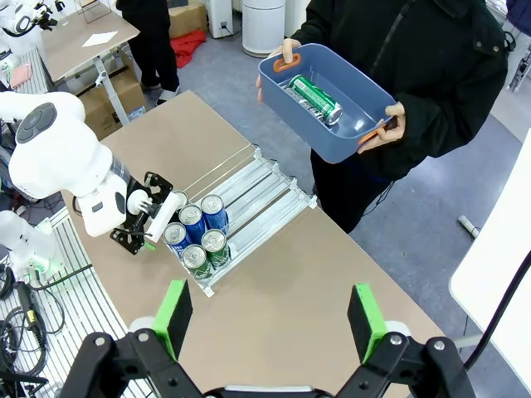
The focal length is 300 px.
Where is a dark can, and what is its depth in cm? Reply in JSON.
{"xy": [212, 206], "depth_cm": 65.6}
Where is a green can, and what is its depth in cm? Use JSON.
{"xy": [214, 240], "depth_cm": 61.4}
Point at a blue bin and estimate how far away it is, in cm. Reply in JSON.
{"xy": [363, 99], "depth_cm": 64.0}
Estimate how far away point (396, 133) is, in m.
0.575
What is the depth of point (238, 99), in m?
2.277
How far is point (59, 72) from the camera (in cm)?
128.4
